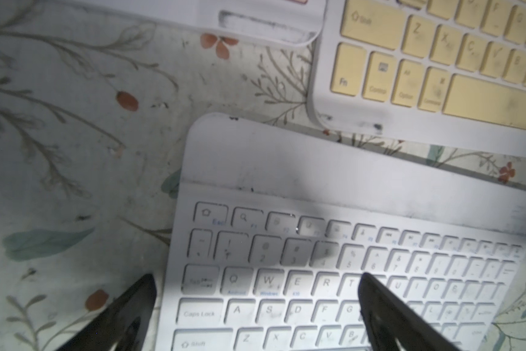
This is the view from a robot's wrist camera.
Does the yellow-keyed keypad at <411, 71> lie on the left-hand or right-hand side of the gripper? Right.
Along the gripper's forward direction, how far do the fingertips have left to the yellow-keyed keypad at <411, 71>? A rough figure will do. Approx. 4 centimetres.
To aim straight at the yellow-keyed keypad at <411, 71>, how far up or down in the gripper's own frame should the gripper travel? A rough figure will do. 8 centimetres up.
